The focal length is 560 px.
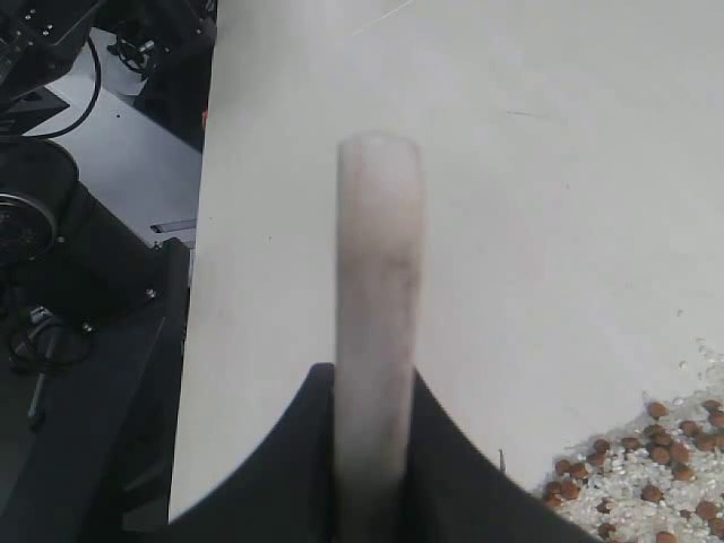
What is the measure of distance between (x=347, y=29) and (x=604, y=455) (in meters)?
0.687

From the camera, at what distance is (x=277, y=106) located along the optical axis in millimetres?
734

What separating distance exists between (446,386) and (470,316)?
0.052 meters

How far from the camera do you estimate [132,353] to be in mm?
471

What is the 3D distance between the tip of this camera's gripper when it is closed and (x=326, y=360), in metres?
0.281

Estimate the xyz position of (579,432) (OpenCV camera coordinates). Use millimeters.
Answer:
(112, 93, 286)

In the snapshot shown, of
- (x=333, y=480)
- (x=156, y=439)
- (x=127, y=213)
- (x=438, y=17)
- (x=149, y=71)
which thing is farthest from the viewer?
(x=127, y=213)

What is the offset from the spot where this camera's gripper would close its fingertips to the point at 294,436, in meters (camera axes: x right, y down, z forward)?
(-0.012, -0.004, -0.031)

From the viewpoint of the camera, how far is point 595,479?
266 mm

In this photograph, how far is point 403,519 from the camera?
0.293 ft

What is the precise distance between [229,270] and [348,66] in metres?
0.336

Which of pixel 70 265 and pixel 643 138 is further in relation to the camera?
pixel 70 265

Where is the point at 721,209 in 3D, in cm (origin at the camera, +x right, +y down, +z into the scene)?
(21.5, -2.4, 33.6)

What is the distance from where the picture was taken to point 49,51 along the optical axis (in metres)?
0.336

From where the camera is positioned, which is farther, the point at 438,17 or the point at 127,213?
the point at 127,213

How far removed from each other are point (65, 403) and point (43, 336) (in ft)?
0.285

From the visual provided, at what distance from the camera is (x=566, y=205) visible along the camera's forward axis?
0.392 metres

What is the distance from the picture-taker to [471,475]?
7.8cm

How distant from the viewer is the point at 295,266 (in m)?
0.487

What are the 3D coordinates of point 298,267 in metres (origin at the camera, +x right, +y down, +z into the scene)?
(-0.054, 0.015, 0.485)

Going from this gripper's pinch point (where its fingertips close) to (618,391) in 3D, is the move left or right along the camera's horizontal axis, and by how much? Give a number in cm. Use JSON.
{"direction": "right", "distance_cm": 13.2}

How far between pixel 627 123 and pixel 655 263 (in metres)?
0.138

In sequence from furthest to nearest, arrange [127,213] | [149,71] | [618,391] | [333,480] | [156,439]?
1. [127,213]
2. [149,71]
3. [156,439]
4. [618,391]
5. [333,480]

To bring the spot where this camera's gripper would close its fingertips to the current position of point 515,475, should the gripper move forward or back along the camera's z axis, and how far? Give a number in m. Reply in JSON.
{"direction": "forward", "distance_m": 0.166}

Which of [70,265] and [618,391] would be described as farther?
[70,265]

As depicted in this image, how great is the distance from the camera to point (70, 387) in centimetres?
47.8

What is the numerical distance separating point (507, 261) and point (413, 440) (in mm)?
309
